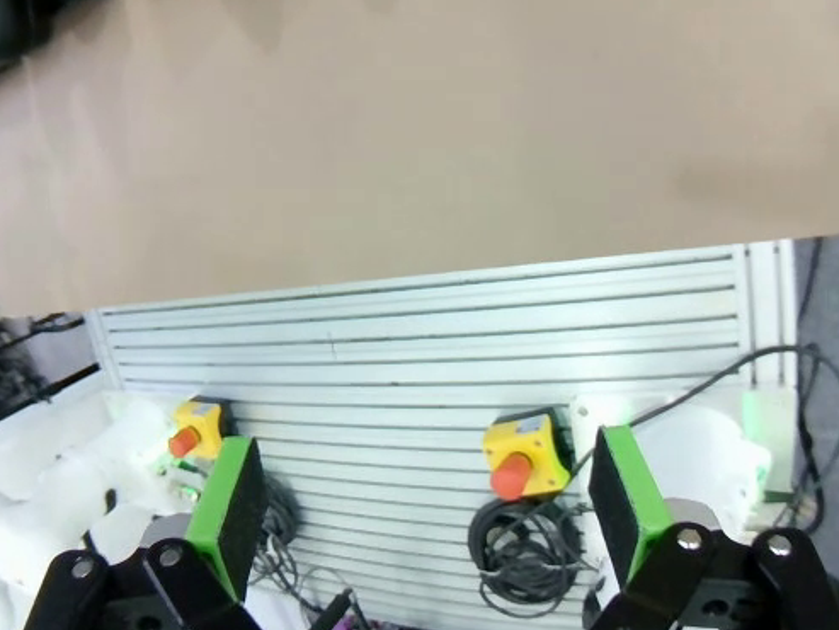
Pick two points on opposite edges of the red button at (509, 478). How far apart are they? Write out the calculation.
True span ≈ 5.0 cm
Edge pixels: (501, 497), (521, 453)
Apparent span = sqrt((521 - 501)^2 + (497 - 453)^2) = 48 px
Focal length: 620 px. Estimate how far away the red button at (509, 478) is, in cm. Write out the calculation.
Distance from the camera = focal length * true span / apparent span = 620 * 5.0 / 48 = 64.6 cm
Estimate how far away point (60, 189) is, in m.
0.702
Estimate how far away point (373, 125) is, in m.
0.496
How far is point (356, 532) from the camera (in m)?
0.855
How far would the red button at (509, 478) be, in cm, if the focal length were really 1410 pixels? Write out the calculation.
Distance from the camera = focal length * true span / apparent span = 1410 * 5.0 / 48 = 146.9 cm
